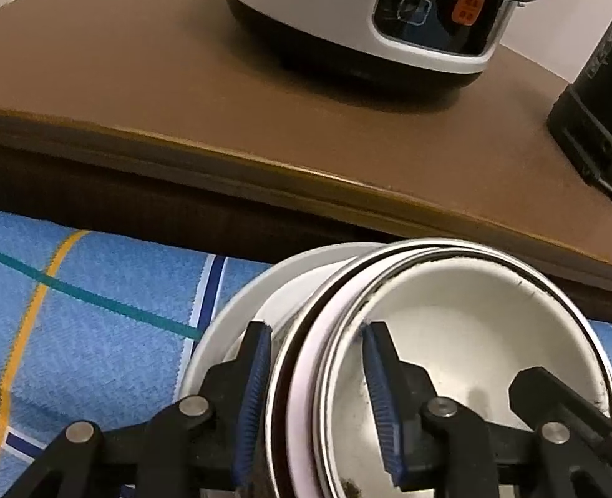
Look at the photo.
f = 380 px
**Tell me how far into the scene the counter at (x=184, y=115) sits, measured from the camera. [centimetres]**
The counter at (x=184, y=115) sits about 18.2 cm away.

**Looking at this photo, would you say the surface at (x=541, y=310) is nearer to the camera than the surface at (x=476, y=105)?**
yes

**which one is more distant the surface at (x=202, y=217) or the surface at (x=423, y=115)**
The surface at (x=423, y=115) lies farther out.

